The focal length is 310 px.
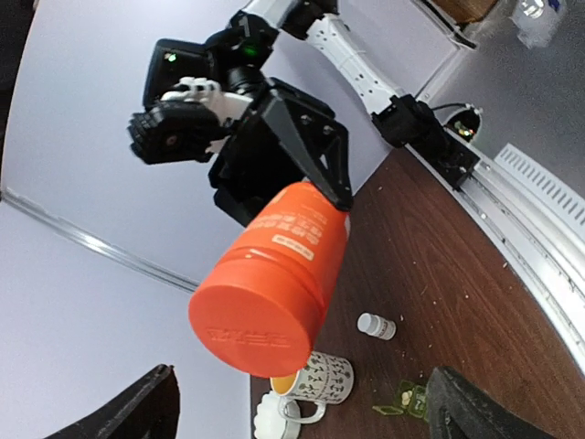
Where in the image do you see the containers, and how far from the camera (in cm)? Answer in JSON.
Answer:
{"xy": [407, 398], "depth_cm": 36.4}

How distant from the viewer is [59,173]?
2.247 ft

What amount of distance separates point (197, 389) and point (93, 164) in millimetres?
662

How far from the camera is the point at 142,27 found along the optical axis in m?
0.52

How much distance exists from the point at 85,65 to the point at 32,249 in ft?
1.77

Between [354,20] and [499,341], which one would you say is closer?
[499,341]

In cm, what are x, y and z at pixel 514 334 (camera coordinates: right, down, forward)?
(25.3, 12.5, 29.0)

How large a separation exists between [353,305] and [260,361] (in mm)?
483

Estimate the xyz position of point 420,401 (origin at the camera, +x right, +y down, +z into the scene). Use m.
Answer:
(0.153, 0.221, 0.334)

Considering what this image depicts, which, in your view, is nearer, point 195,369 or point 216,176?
point 216,176

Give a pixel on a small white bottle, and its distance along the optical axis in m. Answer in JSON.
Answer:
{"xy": [377, 326], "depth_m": 0.439}

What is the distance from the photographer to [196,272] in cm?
93.8

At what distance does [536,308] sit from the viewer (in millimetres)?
278

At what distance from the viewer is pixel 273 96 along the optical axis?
18.4 cm

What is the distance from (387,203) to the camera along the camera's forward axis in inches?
24.38

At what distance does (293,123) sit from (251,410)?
78.5 cm

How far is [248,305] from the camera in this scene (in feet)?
0.33

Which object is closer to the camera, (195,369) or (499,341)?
(499,341)

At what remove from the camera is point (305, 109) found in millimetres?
189
